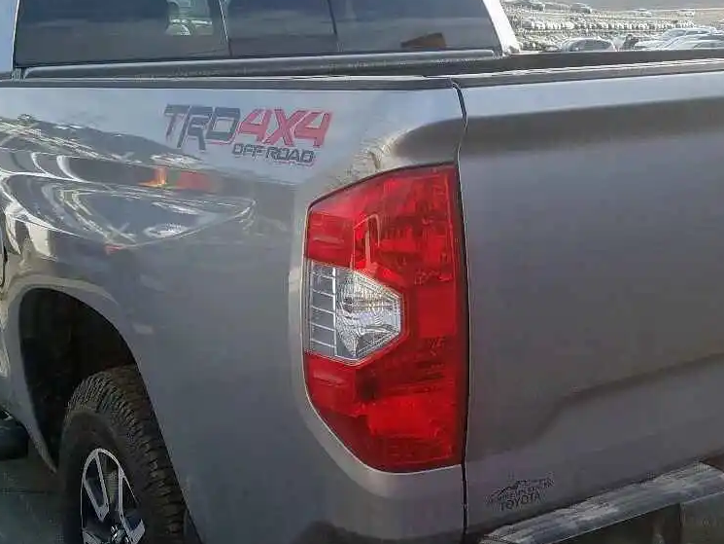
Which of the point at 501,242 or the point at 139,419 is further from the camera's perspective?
the point at 139,419

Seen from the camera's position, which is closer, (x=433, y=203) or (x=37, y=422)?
(x=433, y=203)

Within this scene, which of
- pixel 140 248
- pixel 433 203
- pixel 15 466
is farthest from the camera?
pixel 15 466

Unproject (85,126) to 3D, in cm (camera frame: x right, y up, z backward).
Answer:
(-61, 32, -293)

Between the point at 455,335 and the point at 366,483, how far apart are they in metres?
0.29

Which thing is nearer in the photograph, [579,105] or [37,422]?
[579,105]

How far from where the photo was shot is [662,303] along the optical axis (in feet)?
7.32

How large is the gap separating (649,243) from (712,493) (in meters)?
0.47

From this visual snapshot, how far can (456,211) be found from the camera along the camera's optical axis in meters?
2.02

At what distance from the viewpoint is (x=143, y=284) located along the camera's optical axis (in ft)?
8.56

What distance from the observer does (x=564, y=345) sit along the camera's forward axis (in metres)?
2.13

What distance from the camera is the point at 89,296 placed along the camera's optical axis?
2.86 metres

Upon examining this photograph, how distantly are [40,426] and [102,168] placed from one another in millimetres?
1006

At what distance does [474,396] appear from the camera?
2.07m

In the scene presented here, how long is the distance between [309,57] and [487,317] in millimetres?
2151

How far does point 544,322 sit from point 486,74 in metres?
0.45

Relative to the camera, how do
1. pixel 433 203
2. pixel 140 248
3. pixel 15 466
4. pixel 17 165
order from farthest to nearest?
pixel 15 466 → pixel 17 165 → pixel 140 248 → pixel 433 203

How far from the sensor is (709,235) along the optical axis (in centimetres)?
227

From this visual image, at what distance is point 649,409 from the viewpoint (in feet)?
7.49

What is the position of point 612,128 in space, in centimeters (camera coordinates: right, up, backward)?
(43, 25, -217)

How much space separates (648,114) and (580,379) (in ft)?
1.57

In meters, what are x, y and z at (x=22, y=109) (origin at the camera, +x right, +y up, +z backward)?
(-0.85, 0.40, -3.32)

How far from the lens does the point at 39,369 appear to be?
11.4 ft
